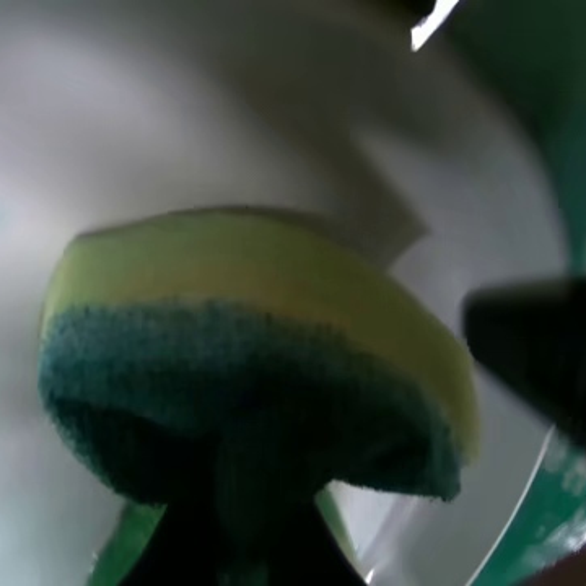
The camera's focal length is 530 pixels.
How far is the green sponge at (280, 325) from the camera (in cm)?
8.6
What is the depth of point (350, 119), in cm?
8.6
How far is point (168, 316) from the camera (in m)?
0.081
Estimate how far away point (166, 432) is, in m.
0.087
